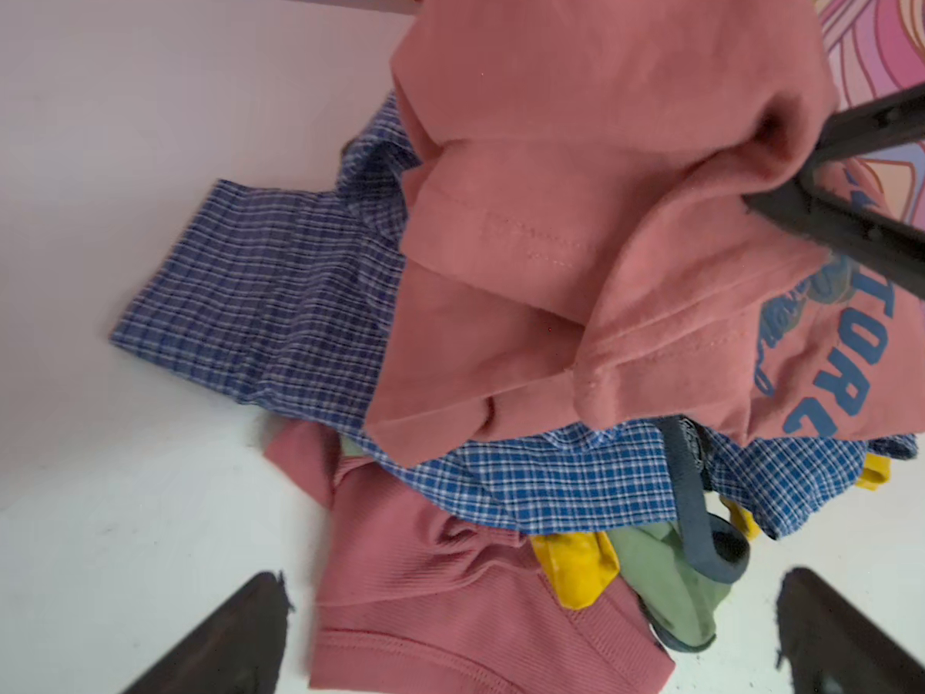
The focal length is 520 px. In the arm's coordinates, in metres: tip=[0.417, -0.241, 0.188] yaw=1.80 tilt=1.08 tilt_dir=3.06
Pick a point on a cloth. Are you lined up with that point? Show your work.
Cloth: at (447, 626)
Spot straight below the gripper: (331, 624)
Gap right in the picture ≈ 0.048 m
Gap up in the picture ≈ 0.000 m
Picture right, in the arm's axes = (cos(yaw), sin(yaw)) = (cos(1.80), sin(1.80)) = (-0.227, 0.974)
Picture up, in the arm's axes = (-sin(yaw), cos(yaw)) = (-0.974, -0.227)
Move = gap right × picture right + gap up × picture up = 0.048 × (-0.227, 0.974) + 0.000 × (-0.974, -0.227) = (-0.011, 0.047) m
Target = tip + move = (0.417, -0.241) + (-0.011, 0.047) = (0.406, -0.194) m
Length of the move = √((-0.011)² + 0.047²) = 0.048 m
Lined up (within 0.02 m)? 0.048 ≥ 0.02, so no
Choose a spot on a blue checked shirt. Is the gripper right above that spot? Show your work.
Blue checked shirt: at (262, 314)
Spot straight below the gripper: (331, 624)
Gap right in the picture ≈ -0.054 m
Gap up in the picture ≈ 0.117 m
Picture right, in the arm's axes = (cos(yaw), sin(yaw)) = (cos(1.80), sin(1.80)) = (-0.227, 0.974)
Picture up, in the arm's axes = (-sin(yaw), cos(yaw)) = (-0.974, -0.227)
Move = gap right × picture right + gap up × picture up = -0.054 × (-0.227, 0.974) + 0.117 × (-0.974, -0.227) = (-0.102, -0.079) m
Target = tip + move = (0.417, -0.241) + (-0.102, -0.079) = (0.315, -0.320) m
Length of the move = √((-0.102)² + (-0.079)²) = 0.129 m
Lined up (within 0.02 m)? 0.129 ≥ 0.02, so no
